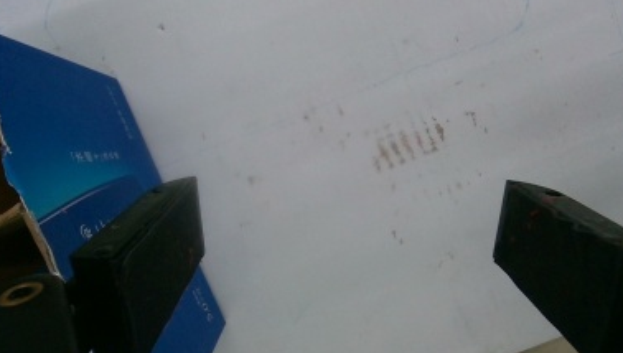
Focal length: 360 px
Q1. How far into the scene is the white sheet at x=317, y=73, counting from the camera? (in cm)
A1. 32.0 cm

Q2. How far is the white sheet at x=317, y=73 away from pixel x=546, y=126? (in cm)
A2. 22.6 cm

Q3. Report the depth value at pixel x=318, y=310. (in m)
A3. 0.342 m

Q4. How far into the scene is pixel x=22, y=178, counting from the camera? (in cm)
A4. 16.4 cm

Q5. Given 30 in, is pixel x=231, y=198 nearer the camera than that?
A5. Yes

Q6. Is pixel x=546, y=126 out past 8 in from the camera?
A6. Yes

